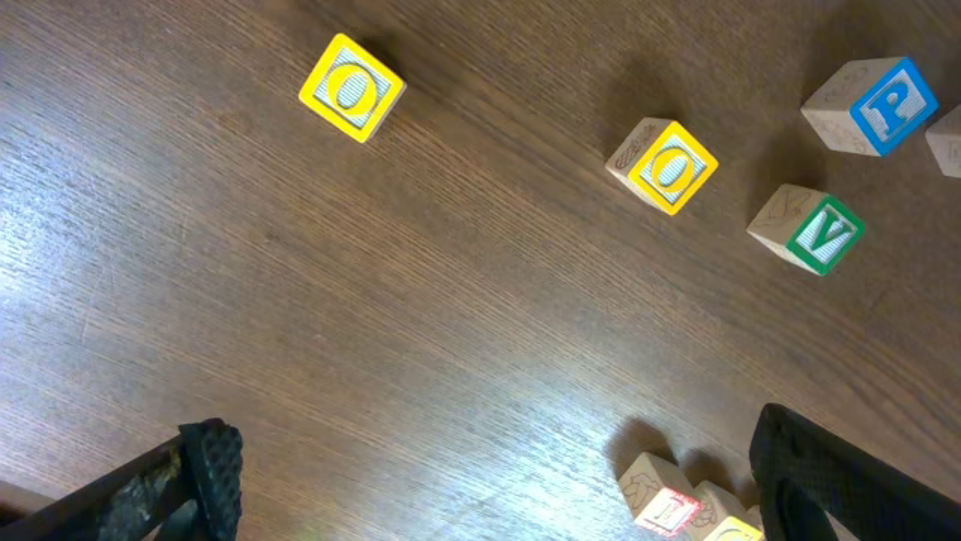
Seen from the gripper's frame, the fingertips reach the partly cropped yellow block seen at [352, 90] by moving 5.0 cm to the left, 5.2 cm up and 13.0 cm forward.
Aiming the tool tip at the cube seen at [873, 104] without moving forward requires 17.0 cm to the right and 4.5 cm up.
Only counting the approach direction, the cube seen at [873, 104] is forward of the fingertip plane by 14.9 cm.
